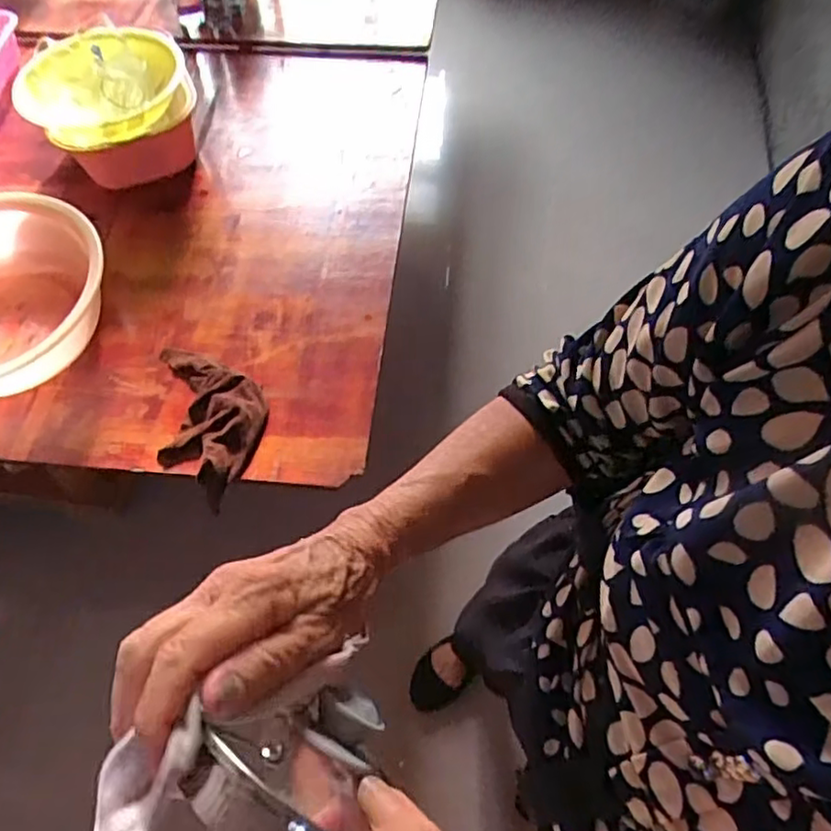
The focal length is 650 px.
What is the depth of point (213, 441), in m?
0.847
